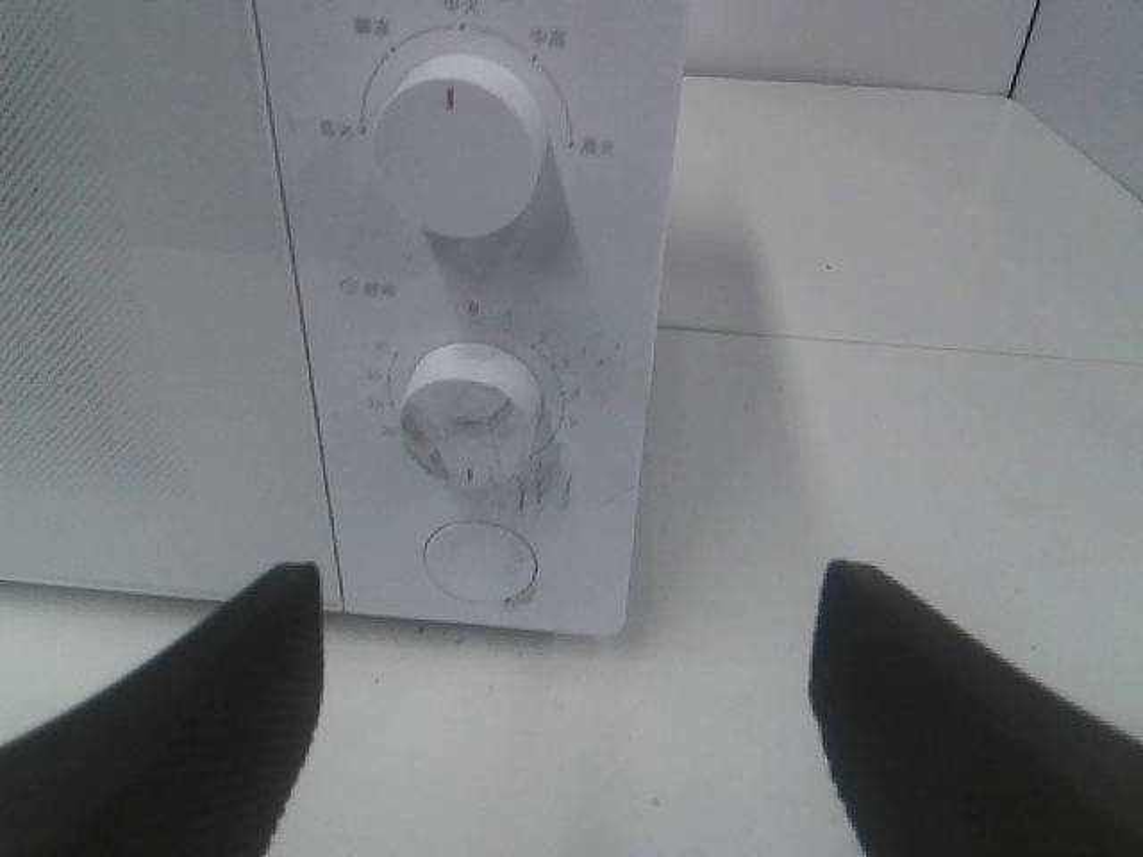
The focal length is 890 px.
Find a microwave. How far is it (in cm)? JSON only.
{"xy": [331, 249], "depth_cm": 22.5}
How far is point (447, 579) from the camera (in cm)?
28.4
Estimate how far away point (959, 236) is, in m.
0.650
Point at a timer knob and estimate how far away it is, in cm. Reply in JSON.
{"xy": [470, 402], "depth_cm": 22.7}
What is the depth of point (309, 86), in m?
0.204
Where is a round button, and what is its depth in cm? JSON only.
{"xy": [461, 134], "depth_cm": 19.0}
